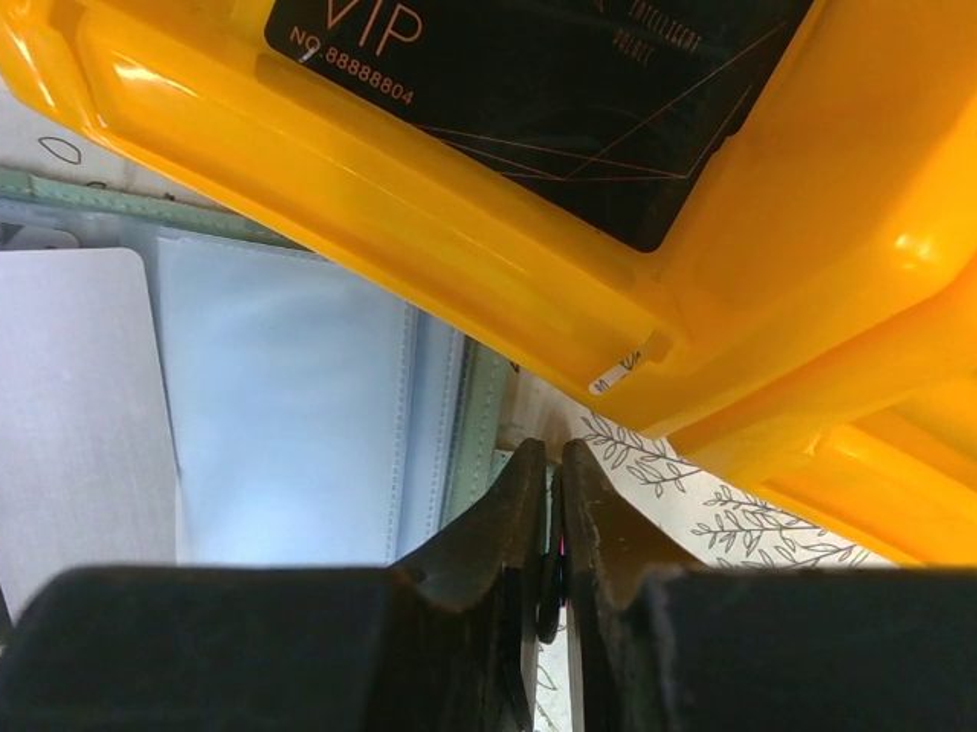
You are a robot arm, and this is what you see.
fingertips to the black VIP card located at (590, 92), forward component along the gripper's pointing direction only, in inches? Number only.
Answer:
1.6
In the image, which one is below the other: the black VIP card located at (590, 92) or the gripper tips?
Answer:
the gripper tips
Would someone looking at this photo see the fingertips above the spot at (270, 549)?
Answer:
yes
